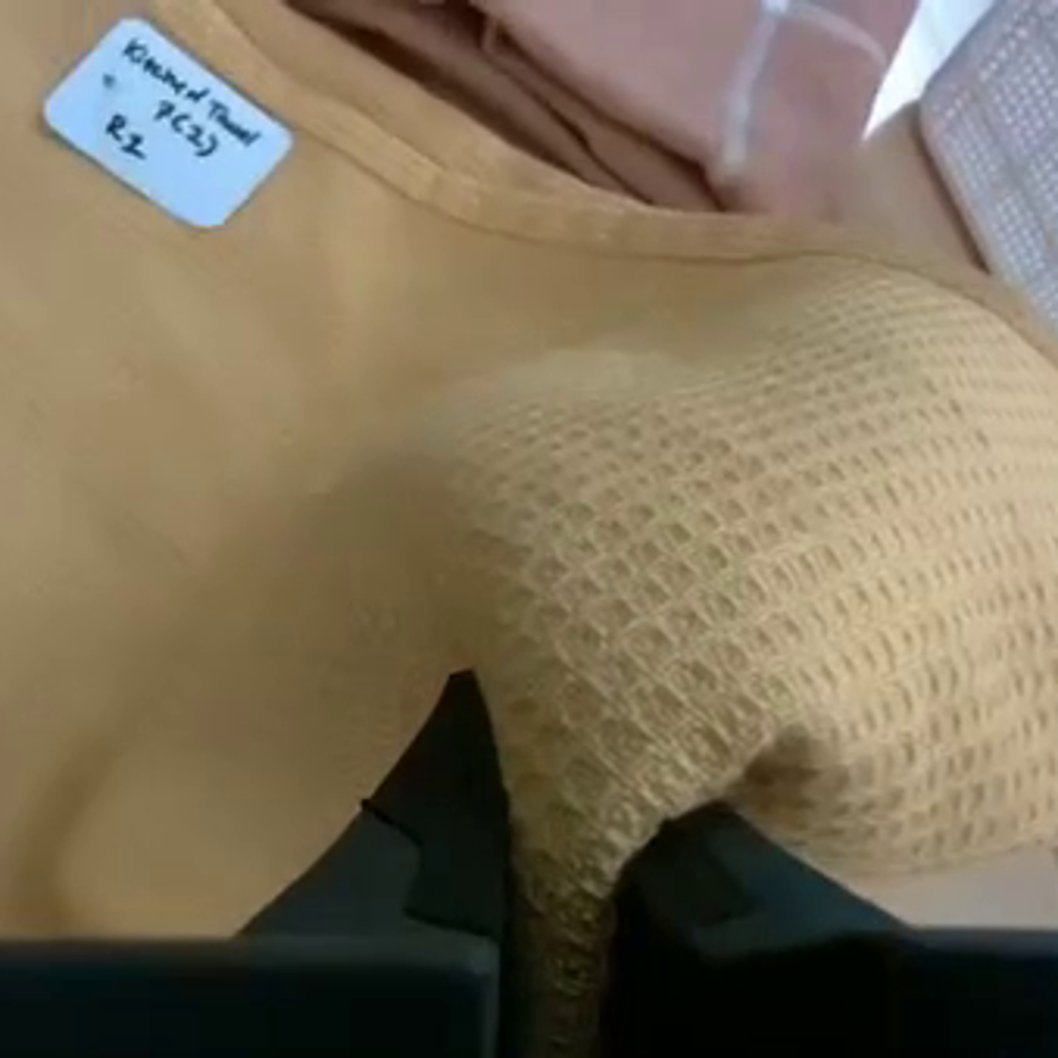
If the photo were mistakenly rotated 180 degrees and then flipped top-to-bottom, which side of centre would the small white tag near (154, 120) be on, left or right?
Right.
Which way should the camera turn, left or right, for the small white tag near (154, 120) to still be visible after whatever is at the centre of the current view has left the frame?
Left.
